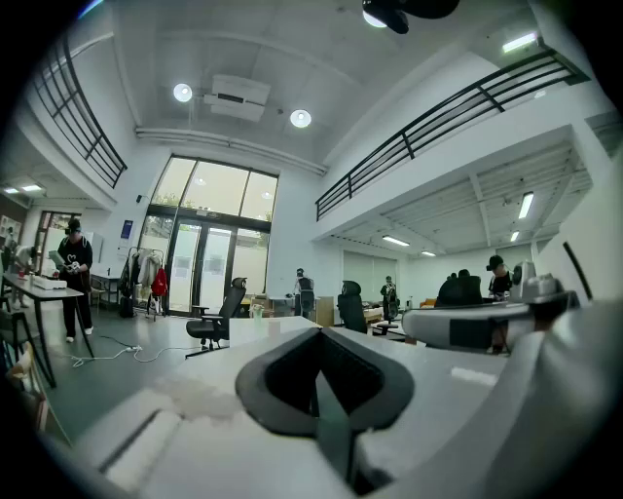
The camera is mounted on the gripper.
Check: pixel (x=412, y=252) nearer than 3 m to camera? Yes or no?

No

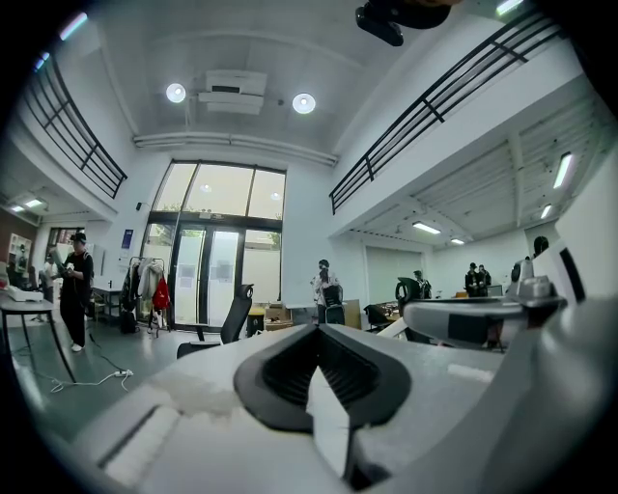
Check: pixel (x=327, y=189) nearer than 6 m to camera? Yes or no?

Yes

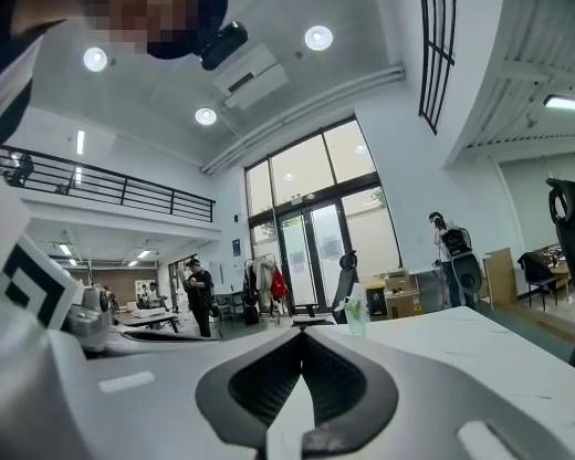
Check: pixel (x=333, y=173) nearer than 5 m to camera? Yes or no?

Yes

